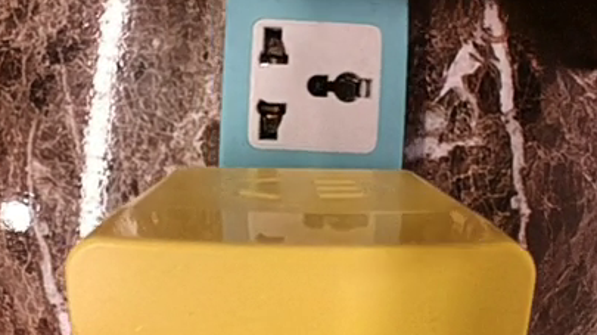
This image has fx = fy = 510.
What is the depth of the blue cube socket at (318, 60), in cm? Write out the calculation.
True span ≈ 4.7 cm
Edges: (224, 57), (405, 64)
Span in pixels = √((405 - 224)² + (64 - 57)²) = 181 px
Distance = focal length × true span / span in pixels = 510 × 4.7 / 181 = 13.2 cm
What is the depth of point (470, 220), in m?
0.067
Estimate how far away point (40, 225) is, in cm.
16.1
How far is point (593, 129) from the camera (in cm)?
16.4
